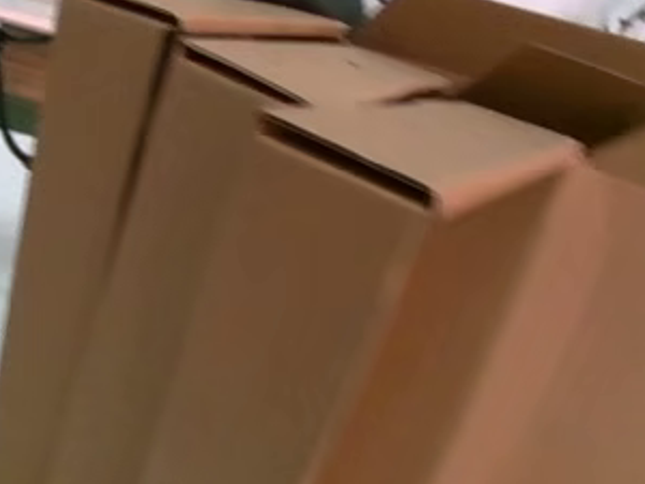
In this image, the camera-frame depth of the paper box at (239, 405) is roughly 22.1 centimetres.
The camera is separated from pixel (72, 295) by 31.8 centimetres.
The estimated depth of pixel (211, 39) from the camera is 28.3 centimetres.
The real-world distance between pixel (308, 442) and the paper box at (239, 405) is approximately 2.2 centimetres.
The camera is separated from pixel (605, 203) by 36.4 centimetres.
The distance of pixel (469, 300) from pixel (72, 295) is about 16.6 centimetres.
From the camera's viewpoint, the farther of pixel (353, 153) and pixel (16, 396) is pixel (16, 396).
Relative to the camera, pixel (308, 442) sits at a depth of 21.1 centimetres.
